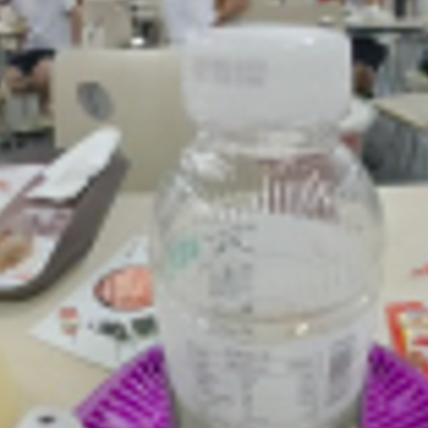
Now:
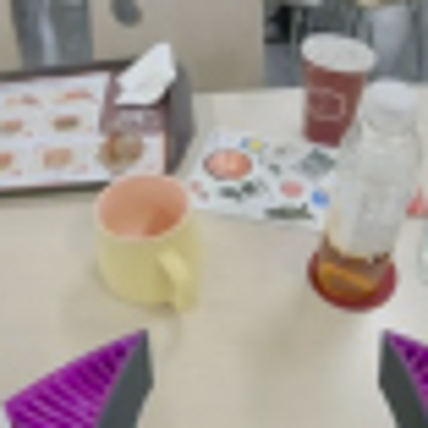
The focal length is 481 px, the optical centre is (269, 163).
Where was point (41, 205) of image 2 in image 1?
out of view
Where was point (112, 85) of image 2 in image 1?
[37, 177]
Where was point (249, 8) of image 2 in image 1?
hidden
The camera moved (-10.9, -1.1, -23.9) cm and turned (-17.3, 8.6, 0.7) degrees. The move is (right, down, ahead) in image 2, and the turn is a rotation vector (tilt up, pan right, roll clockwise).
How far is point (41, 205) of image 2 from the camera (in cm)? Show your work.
Same point in image 1: out of view, so can't triangulate
Depth ~ 50.8 cm
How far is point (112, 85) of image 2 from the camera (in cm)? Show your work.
Same point in image 1: (37, 177)
Lens distortion: too large to triangulate
Depth ~ 69.8 cm
